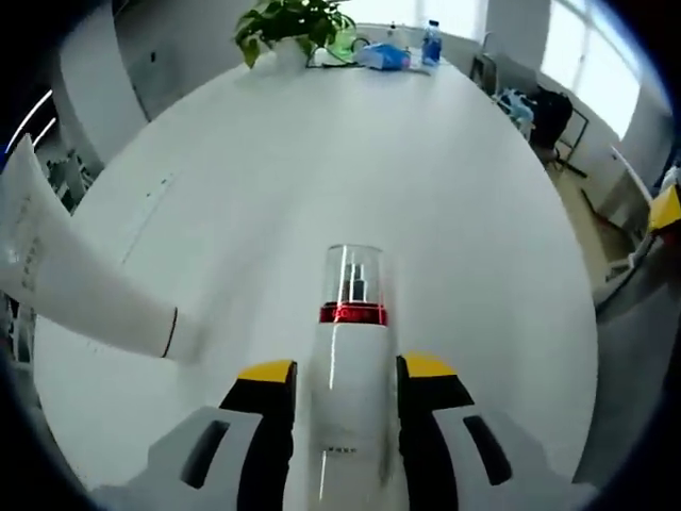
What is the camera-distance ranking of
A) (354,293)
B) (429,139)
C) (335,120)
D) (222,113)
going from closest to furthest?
(354,293), (429,139), (335,120), (222,113)

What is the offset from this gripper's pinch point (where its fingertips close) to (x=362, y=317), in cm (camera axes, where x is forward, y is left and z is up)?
(-1.3, -1.2, 1.9)

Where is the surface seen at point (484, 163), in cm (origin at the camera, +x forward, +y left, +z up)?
(24.0, -18.6, 12.2)

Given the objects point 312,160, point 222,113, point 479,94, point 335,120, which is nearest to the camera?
point 312,160

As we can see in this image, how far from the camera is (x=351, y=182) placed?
218mm

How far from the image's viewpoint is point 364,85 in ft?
1.283

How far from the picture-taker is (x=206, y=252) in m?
0.183

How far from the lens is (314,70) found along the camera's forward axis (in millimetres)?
500

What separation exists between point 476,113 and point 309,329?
485 mm

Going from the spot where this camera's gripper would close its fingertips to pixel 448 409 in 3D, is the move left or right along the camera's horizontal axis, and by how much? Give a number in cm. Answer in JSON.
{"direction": "right", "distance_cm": 3.6}

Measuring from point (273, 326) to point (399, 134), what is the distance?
0.274m

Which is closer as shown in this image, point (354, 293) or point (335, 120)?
point (354, 293)

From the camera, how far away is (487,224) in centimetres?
18.8

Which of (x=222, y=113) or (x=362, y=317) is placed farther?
(x=222, y=113)

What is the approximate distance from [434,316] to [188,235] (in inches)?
9.42

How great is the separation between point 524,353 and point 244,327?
219mm

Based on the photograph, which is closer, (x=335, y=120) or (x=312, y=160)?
(x=312, y=160)

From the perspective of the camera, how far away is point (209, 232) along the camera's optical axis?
19.5cm

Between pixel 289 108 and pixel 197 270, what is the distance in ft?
1.063

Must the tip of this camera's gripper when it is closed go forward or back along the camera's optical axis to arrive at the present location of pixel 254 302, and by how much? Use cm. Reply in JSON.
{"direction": "forward", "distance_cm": 3.3}

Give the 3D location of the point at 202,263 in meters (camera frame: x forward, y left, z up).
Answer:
(0.177, 0.129, -0.007)

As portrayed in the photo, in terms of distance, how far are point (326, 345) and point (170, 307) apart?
0.154m

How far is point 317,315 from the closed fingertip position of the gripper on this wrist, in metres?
0.033

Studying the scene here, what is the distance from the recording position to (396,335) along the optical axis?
0.468 feet

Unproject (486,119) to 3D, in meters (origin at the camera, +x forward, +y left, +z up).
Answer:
(0.321, -0.282, 0.269)

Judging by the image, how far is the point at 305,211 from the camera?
0.201 m

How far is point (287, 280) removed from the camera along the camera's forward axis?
0.167 m
